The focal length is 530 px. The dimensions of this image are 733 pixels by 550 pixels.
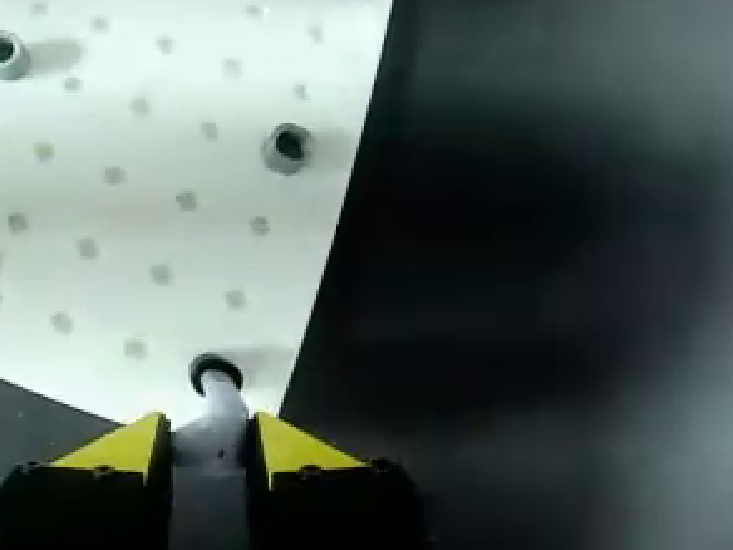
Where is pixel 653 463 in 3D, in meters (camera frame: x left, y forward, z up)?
(-0.136, 0.207, -0.085)

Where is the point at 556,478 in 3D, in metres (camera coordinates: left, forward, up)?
(-0.075, 0.182, -0.075)

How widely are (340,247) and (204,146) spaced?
1.86 inches

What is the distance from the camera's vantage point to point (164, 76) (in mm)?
128

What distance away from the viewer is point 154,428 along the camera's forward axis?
0.319ft

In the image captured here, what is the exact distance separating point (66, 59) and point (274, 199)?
70 mm

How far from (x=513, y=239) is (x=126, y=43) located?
0.135 metres

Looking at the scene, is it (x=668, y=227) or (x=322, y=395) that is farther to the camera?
(x=668, y=227)

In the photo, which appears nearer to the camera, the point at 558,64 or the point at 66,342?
the point at 66,342

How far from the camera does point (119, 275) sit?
0.400ft

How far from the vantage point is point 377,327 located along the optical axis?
0.155 meters

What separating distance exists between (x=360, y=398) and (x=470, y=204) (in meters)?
0.070

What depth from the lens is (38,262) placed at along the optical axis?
114 millimetres

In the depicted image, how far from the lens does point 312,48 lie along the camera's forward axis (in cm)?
14.5

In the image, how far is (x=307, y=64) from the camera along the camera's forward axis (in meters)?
0.144

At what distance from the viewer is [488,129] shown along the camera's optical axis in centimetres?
17.5

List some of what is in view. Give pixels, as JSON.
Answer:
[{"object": "earbud", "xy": [212, 382]}]

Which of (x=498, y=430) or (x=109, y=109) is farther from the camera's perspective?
(x=498, y=430)
